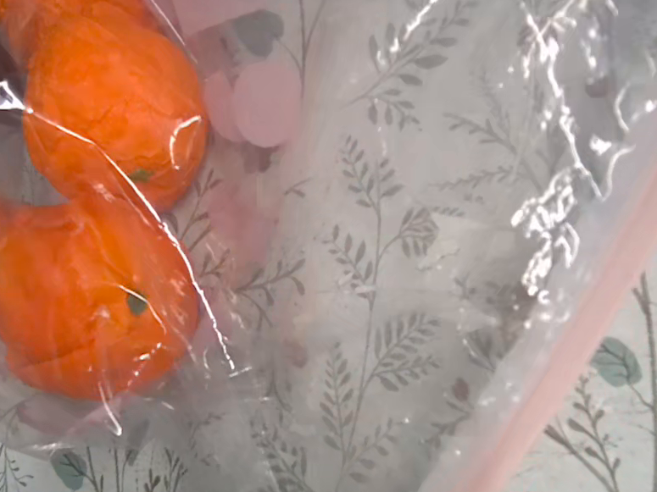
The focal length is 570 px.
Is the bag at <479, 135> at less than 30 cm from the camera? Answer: Yes
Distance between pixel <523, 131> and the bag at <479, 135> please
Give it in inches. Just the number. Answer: 0.5
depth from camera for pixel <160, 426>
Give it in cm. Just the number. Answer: 22.3
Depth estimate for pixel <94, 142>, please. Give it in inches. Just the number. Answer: 7.2
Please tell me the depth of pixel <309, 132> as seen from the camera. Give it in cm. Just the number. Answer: 22.8
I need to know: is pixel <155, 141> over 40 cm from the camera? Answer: No
